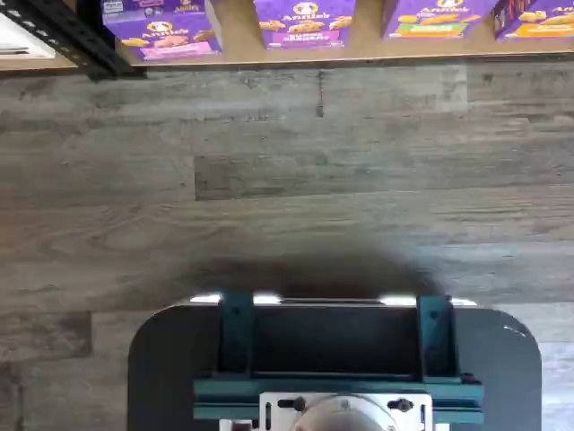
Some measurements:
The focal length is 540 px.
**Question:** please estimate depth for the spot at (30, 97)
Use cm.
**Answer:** About 100.7 cm.

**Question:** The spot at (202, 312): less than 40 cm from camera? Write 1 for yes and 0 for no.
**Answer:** 0

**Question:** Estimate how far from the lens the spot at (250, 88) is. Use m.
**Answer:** The camera is 0.995 m from the spot at (250, 88).

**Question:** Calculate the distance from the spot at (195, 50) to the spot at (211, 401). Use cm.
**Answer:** About 57.0 cm.

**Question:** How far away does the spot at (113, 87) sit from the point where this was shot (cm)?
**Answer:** It's about 100.3 cm away.

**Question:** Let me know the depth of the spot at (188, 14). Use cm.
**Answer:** Around 73.0 cm.

